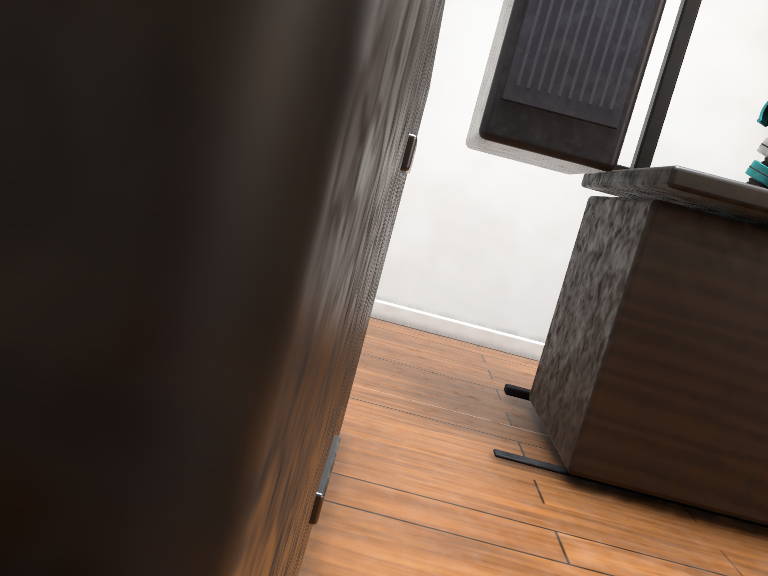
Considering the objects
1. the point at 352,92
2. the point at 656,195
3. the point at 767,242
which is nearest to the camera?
the point at 352,92

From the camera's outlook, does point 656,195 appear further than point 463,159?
No

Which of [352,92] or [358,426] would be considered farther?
[358,426]

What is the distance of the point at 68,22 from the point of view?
123mm

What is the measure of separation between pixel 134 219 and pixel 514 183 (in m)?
3.12

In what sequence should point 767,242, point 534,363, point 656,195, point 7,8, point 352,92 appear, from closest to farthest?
point 7,8
point 352,92
point 767,242
point 656,195
point 534,363

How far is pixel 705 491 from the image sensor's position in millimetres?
1724

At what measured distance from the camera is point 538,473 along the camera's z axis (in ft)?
5.83

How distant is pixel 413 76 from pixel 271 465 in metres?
0.33

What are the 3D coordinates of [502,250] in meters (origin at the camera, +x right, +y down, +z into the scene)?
(0.531, -0.168, 3.196)

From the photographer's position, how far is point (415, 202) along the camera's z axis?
3181mm

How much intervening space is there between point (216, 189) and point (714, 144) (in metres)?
3.36

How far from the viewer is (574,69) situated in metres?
1.70

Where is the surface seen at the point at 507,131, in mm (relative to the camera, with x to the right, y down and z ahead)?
(300, -380, 1729)

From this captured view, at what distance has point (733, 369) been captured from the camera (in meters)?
1.68

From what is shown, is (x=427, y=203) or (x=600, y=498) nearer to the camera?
(x=600, y=498)

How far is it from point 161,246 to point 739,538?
1896mm

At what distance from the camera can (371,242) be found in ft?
1.59

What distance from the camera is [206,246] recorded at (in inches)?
5.16

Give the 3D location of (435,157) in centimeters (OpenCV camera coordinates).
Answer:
(22.8, -57.7, 315.0)

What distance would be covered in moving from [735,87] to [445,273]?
1.47 metres

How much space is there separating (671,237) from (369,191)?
4.912ft

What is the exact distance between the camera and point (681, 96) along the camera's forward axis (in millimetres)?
3072
